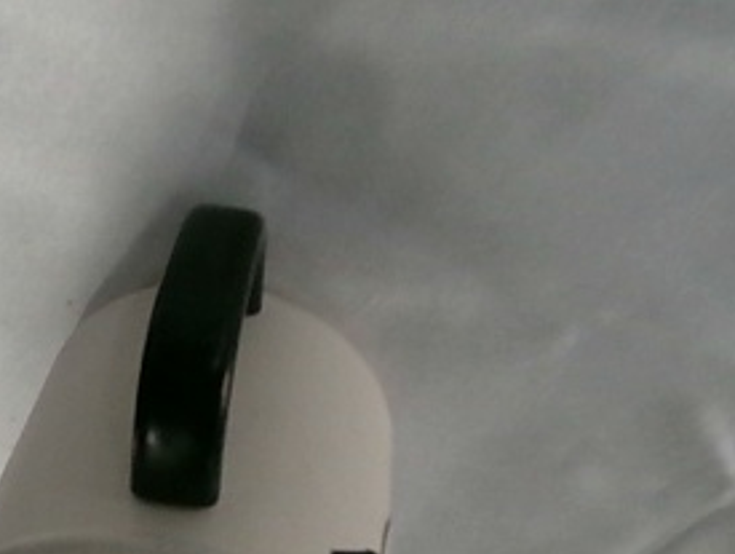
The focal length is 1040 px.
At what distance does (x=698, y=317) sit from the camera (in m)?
0.24

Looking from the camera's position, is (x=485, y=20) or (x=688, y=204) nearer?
(x=485, y=20)

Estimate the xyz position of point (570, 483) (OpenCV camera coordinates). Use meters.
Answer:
(0.050, 0.052, 0.276)

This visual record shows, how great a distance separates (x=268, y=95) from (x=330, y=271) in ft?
0.15

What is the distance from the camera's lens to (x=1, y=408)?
0.895 feet

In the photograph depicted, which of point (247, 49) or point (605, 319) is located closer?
point (247, 49)

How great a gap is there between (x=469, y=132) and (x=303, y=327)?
59 mm

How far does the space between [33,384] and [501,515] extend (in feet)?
0.42

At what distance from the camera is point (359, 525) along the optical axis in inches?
8.21

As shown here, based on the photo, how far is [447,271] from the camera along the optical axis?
0.24 metres

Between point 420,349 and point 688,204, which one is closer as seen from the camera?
point 688,204

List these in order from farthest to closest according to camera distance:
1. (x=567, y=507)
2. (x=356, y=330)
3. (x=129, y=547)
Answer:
(x=567, y=507) > (x=356, y=330) > (x=129, y=547)

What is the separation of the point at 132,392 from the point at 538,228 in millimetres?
94

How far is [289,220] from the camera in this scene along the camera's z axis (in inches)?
9.18

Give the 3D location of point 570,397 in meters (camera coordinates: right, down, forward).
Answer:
(0.047, 0.028, 0.259)

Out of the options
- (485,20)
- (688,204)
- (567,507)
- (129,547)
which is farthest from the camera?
(567,507)

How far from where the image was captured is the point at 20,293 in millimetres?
249

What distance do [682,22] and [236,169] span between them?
94mm

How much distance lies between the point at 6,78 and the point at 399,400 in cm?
12.2

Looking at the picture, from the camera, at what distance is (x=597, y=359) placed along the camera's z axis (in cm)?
25.2

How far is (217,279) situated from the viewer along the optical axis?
0.619ft

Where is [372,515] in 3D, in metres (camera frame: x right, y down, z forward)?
(0.000, 0.049, 0.220)

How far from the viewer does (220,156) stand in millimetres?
224
